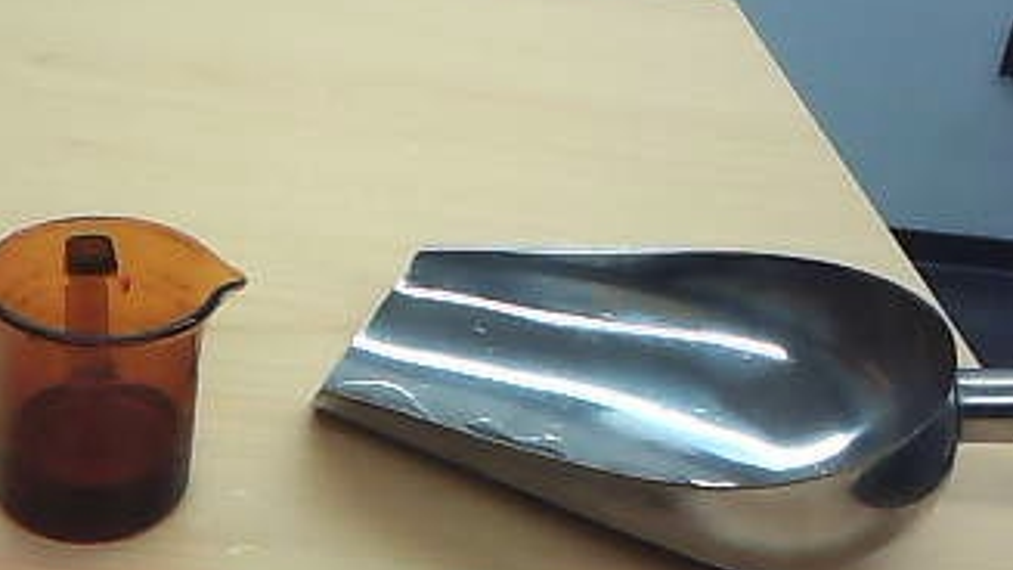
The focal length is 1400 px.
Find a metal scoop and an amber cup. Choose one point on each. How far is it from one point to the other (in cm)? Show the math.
Metal scoop: pixel (658, 388), depth ≈ 39.2 cm
Amber cup: pixel (94, 376), depth ≈ 32.4 cm
Difference in the image plane ≈ 14.5 cm
Depth difference = 39.2 - 32.4 = 6.8 cm
Total distance = sqrt(difference in the image plane^2 + depth difference^2) = sqrt(14.5^2 + 6.8^2) = 16.0 cm
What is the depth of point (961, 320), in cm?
203.6
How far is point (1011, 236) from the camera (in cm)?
210.7
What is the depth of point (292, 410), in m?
0.401
